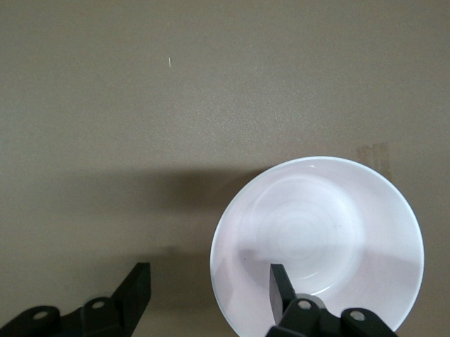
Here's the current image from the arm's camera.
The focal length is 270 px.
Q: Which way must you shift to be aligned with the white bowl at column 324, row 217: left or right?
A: That's right.
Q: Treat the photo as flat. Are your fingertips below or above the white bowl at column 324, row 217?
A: In the photo, the fingertips are below the white bowl at column 324, row 217.
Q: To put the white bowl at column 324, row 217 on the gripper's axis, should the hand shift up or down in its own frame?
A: Go up.
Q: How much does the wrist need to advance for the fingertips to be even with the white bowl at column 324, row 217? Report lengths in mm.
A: About 33 millimeters, forward only.
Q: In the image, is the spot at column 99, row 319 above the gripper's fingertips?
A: No.
